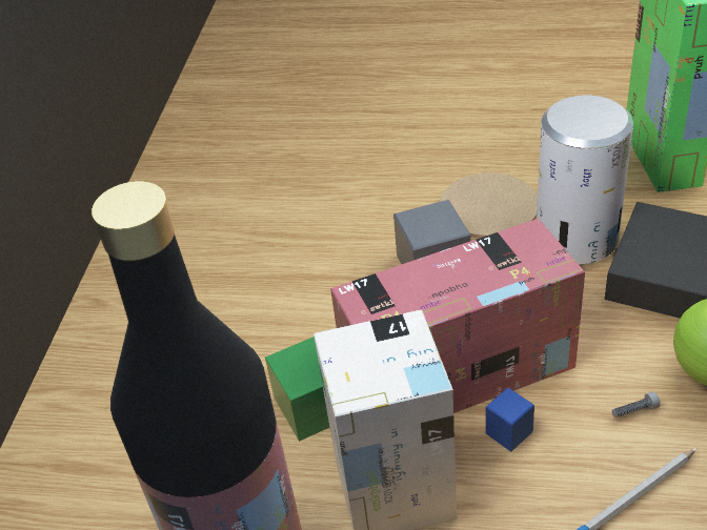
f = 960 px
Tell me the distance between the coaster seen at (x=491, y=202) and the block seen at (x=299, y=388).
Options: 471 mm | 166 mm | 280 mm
280 mm
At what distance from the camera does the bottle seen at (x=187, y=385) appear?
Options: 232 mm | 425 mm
425 mm
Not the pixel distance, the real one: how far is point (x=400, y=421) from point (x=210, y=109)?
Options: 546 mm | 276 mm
546 mm
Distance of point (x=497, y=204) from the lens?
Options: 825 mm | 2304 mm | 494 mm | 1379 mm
825 mm
